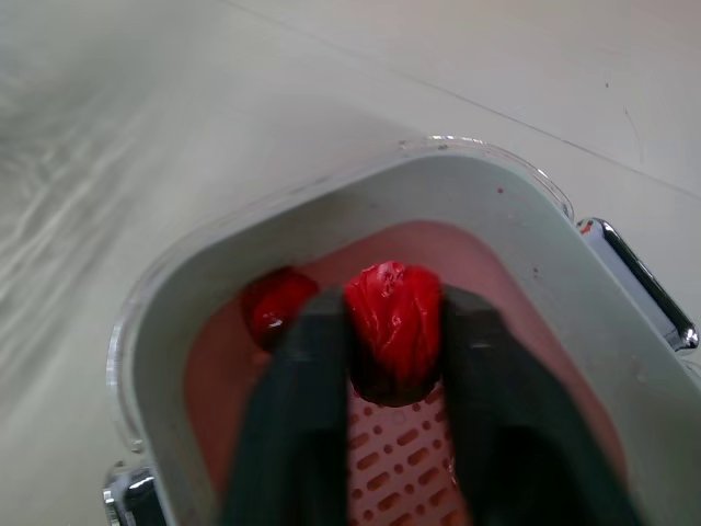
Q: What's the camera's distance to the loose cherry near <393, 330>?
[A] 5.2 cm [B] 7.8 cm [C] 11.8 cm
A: [B] 7.8 cm
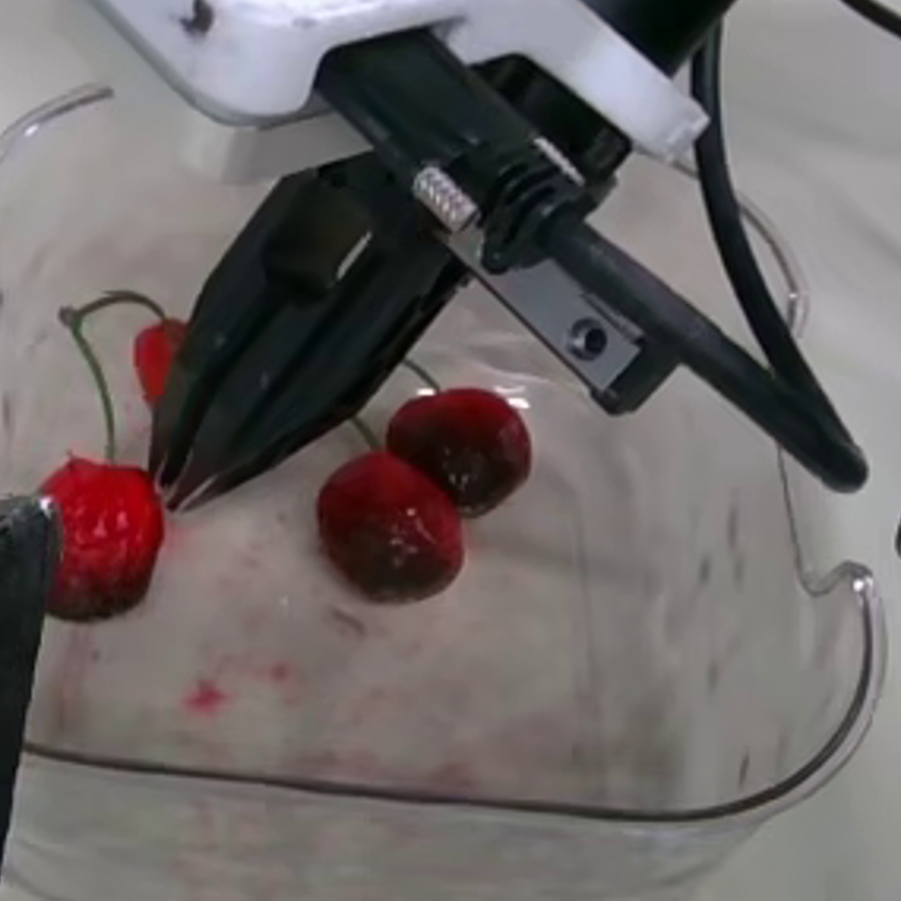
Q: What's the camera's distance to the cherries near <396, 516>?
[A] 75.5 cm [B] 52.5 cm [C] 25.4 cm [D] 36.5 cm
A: [C] 25.4 cm
